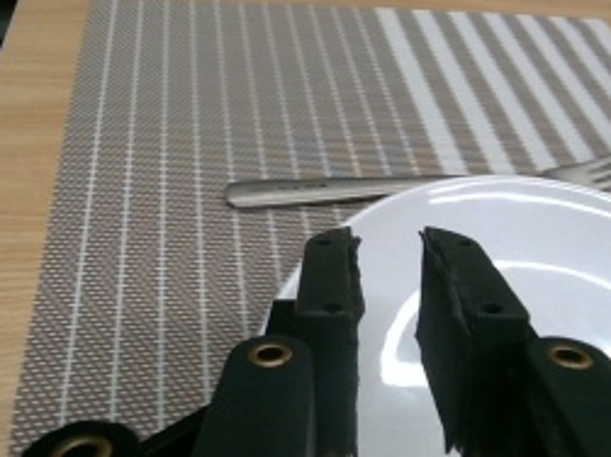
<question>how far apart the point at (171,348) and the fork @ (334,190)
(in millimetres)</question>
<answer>85 millimetres</answer>
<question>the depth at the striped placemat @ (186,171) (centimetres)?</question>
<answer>20.9 centimetres</answer>
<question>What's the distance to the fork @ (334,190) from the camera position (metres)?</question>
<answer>0.206 metres</answer>
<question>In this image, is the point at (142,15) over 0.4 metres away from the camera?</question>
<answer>nope</answer>
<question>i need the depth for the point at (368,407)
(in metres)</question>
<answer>0.150 metres</answer>
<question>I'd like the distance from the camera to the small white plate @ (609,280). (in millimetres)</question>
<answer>185 millimetres</answer>
